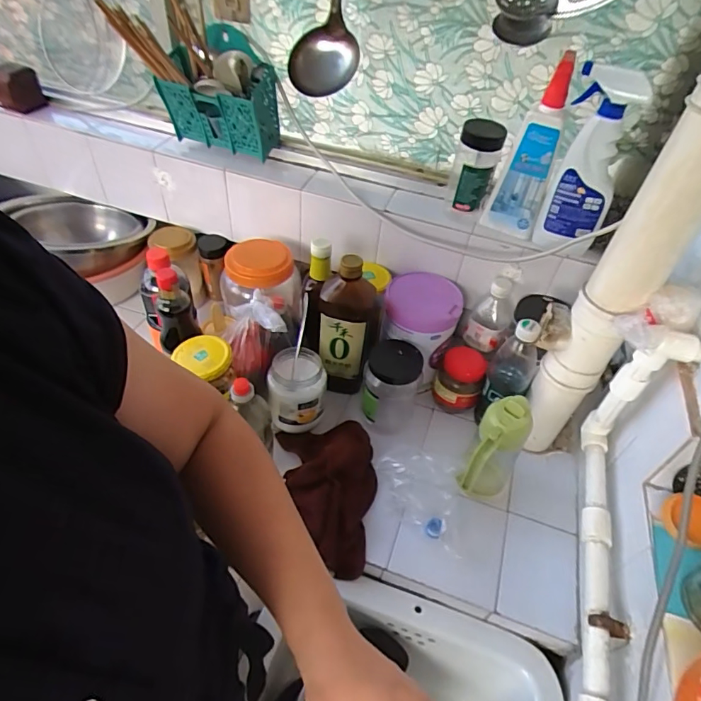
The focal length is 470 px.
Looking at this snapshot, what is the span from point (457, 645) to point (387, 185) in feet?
2.370

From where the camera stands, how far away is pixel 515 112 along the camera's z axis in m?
0.706

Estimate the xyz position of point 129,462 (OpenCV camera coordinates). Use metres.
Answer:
(-0.123, 0.063, 0.261)

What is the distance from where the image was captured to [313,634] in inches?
12.60

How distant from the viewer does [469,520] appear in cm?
70.9

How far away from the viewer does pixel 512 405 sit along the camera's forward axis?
62.3 centimetres

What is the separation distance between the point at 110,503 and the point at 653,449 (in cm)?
64.2

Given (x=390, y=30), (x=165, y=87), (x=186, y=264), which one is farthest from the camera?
(x=186, y=264)

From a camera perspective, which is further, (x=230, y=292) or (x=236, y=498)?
(x=230, y=292)

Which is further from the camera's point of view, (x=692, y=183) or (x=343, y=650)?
(x=692, y=183)

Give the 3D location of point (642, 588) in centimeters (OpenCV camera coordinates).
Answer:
(32.0, 26.1, 51.3)

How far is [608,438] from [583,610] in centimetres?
24.3

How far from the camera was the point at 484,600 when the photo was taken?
621mm

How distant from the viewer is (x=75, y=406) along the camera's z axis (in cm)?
24.5

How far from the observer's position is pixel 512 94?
0.678m

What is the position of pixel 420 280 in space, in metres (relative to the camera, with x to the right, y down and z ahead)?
(0.120, -0.121, 0.805)

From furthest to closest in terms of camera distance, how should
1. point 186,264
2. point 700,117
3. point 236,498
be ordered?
point 186,264 > point 700,117 > point 236,498

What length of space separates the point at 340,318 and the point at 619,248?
1.268 ft

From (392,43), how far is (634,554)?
28.98 inches

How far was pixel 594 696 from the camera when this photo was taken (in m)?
0.460

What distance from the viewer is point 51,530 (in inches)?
8.60

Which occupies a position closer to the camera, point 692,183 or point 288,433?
point 692,183

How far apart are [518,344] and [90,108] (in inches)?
36.37
